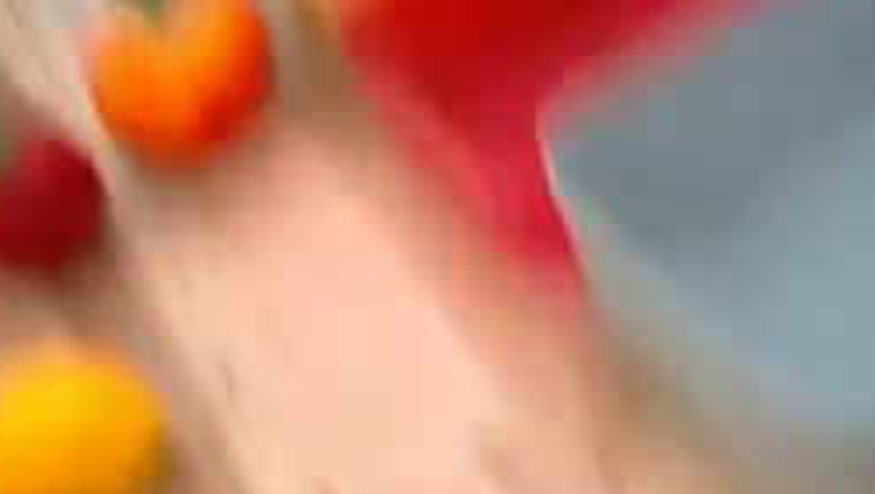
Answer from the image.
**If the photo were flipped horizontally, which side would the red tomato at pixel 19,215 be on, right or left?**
Right.

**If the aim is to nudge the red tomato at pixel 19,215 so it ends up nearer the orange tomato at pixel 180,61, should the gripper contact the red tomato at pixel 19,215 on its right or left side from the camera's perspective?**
Left.

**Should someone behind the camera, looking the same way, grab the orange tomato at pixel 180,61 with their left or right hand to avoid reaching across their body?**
Left.

